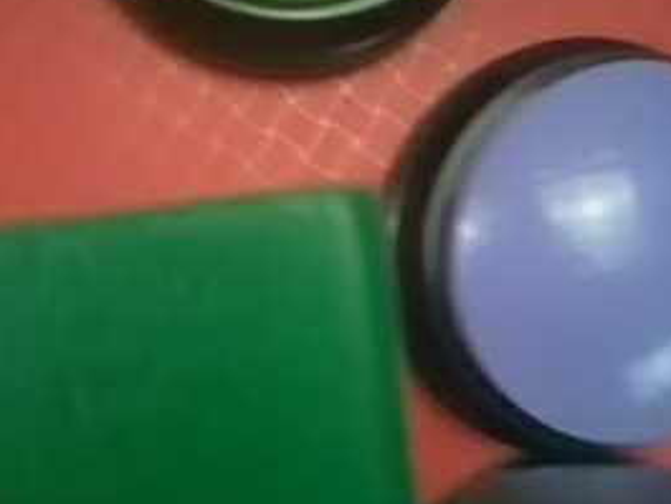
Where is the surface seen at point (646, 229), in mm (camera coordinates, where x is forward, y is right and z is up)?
(145, 54, 4)

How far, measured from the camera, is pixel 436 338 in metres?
0.15

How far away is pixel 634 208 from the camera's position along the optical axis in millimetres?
145

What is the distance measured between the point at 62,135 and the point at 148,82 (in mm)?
20

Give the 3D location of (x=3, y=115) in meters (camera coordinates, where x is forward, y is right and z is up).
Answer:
(0.167, -0.067, 0.028)

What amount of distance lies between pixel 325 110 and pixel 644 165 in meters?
0.07

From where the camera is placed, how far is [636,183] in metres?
0.14

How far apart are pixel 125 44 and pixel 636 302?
0.11 meters

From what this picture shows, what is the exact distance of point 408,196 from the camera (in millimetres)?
157

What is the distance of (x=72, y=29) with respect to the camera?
6.63 inches

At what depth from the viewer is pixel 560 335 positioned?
0.15 m

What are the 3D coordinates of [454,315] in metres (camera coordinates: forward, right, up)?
(0.146, 0.021, -0.011)

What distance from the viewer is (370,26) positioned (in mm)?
158

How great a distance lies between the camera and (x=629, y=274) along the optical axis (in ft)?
0.48

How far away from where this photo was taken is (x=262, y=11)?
148mm
